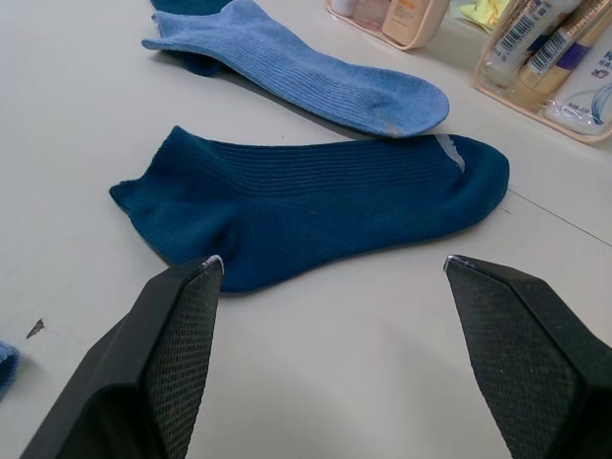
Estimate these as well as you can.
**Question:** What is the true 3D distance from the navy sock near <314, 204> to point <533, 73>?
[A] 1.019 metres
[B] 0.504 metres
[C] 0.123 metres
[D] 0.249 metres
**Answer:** D

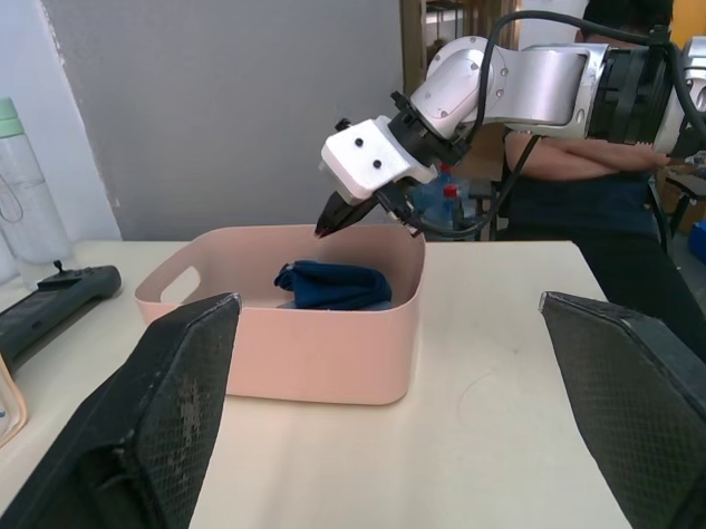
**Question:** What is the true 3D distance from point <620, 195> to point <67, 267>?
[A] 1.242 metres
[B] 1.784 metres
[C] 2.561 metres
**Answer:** A

